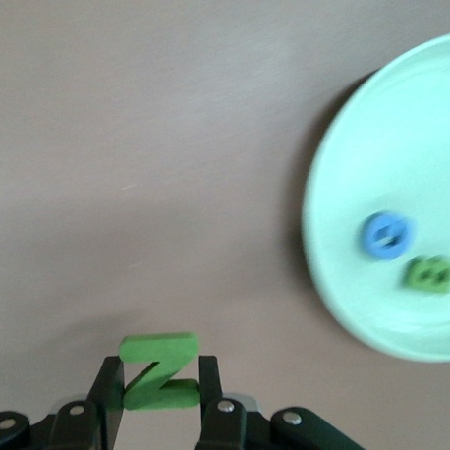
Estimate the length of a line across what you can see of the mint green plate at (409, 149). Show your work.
Actual span ≈ 18.0 cm
Opposite edges: (400, 56), (400, 357)
Span in pixels = 357 - 56 = 301 px
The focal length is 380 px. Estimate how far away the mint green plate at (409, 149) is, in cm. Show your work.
Depth = focal length · actual span / span in pixels = 380 · 18.0 / 301 = 22.7 cm
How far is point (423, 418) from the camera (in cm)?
28.3
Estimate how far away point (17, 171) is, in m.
0.226
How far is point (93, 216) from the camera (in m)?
0.235
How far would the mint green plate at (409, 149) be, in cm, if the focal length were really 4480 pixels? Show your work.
Depth = focal length · actual span / span in pixels = 4480 · 18.0 / 301 = 267.9 cm
